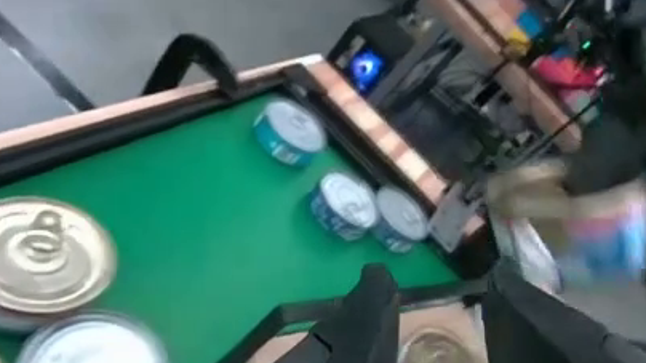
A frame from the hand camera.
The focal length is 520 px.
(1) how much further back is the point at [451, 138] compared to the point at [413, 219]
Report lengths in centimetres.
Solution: around 242.4 centimetres
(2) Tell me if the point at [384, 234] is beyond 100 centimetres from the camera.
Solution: no
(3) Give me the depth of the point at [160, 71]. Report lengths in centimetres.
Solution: around 66.6 centimetres
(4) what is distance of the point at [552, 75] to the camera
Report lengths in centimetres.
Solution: around 203.5 centimetres
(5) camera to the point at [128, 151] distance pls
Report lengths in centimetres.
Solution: around 51.7 centimetres
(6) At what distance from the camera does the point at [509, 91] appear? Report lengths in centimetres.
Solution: around 191.0 centimetres
